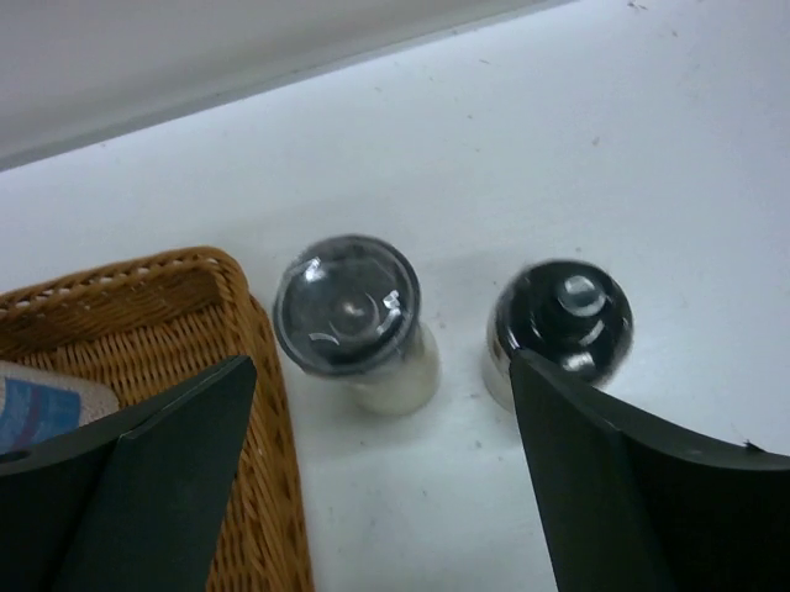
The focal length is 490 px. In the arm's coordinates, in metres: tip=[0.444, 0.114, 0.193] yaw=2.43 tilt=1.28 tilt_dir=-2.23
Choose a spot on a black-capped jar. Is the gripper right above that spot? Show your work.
Black-capped jar: at (562, 318)
Spot straight below the gripper: (435, 435)
Offset right in the image ≈ 0.062 m
Offset up in the image ≈ 0.024 m
Image right, in the arm's axes = (cos(yaw), sin(yaw)) = (cos(2.43), sin(2.43)) = (-0.757, 0.653)
Image up, in the arm's axes = (-sin(yaw), cos(yaw)) = (-0.653, -0.757)
Move = offset right * image right + offset up * image up = 0.062 * (-0.757, 0.653) + 0.024 * (-0.653, -0.757) = (-0.063, 0.022) m
New position = tip + move = (0.444, 0.114) + (-0.063, 0.022) = (0.381, 0.136) m
Length of the move = sqrt((-0.063)^2 + 0.022^2) = 0.067 m
Lined up (within 0.02 m)? 0.067 >= 0.02, so no
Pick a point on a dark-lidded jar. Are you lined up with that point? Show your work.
Dark-lidded jar: at (349, 315)
Spot straight below the gripper: (435, 435)
Offset right in the image ≈ -0.020 m
Offset up in the image ≈ 0.031 m
Image right, in the arm's axes = (cos(yaw), sin(yaw)) = (cos(2.43), sin(2.43)) = (-0.757, 0.653)
Image up, in the arm's axes = (-sin(yaw), cos(yaw)) = (-0.653, -0.757)
Move = offset right * image right + offset up * image up = -0.020 * (-0.757, 0.653) + 0.031 * (-0.653, -0.757) = (-0.005, -0.037) m
New position = tip + move = (0.444, 0.114) + (-0.005, -0.037) = (0.439, 0.077) m
Length of the move = sqrt((-0.005)^2 + (-0.037)^2) = 0.037 m
Lined up (within 0.02 m)? 0.037 >= 0.02, so no
